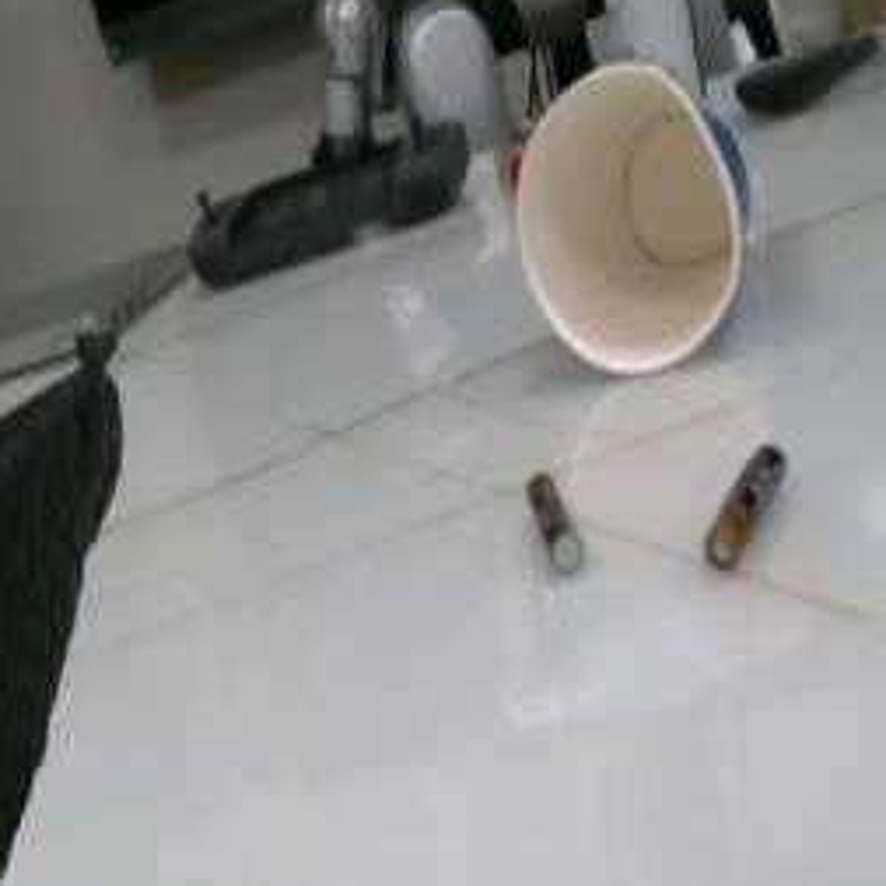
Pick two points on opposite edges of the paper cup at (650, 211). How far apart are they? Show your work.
Real size ≈ 8.5 cm
Edge pixels: (523, 267), (728, 177)
Apparent size = √((728 − 523)² + (267 − 177)²) = 224 px
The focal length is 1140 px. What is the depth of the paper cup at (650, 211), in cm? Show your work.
Depth = focal length × real size / apparent size = 1140 × 8.5 / 224 = 43.3 cm
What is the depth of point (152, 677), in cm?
37.4
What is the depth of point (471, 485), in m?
0.416
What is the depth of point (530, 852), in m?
0.248
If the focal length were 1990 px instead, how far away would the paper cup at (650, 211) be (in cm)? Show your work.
Depth = focal length × real size / apparent size = 1990 × 8.5 / 224 = 75.5 cm
